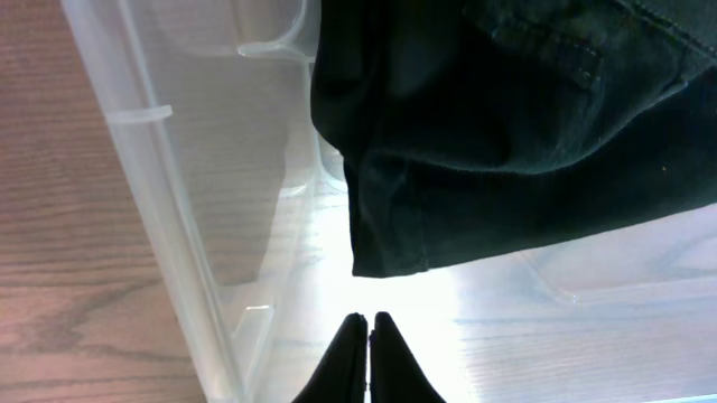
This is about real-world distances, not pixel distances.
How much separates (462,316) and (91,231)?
230 mm

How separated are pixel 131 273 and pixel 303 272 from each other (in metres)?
0.10

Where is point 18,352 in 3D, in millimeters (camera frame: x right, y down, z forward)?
(-220, 96, 232)

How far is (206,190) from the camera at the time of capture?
0.19 meters

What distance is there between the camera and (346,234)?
0.688 feet

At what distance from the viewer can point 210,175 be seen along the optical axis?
0.625 ft

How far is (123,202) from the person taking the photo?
19.4 centimetres

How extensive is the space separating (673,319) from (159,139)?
355 mm

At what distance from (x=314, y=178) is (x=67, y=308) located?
17.5cm

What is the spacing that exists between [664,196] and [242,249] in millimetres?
222

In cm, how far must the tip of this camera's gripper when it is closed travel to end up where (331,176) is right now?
11.1

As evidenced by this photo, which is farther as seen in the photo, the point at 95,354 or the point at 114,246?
the point at 95,354

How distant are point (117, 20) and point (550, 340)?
319 mm

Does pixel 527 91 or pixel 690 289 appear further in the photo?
pixel 690 289

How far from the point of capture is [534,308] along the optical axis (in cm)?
24.5

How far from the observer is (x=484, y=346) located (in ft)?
0.84

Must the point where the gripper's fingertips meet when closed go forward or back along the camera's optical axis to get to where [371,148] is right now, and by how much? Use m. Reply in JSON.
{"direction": "forward", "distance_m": 0.063}

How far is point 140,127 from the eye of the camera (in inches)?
7.03

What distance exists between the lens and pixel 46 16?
15.6 cm

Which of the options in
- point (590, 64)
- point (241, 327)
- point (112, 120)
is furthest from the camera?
point (241, 327)

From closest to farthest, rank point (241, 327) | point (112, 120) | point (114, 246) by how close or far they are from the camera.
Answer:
point (112, 120) → point (114, 246) → point (241, 327)

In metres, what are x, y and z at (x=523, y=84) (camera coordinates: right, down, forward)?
(0.070, -0.051, 0.157)

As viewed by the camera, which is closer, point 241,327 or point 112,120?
point 112,120

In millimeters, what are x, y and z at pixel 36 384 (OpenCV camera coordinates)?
(-220, 124, 245)

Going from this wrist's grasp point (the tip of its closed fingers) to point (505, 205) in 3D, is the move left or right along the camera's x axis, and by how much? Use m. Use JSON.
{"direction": "right", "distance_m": 0.074}

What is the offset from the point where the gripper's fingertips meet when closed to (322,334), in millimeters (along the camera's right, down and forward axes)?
(-25, 54, 146)

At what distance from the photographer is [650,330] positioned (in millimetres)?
262
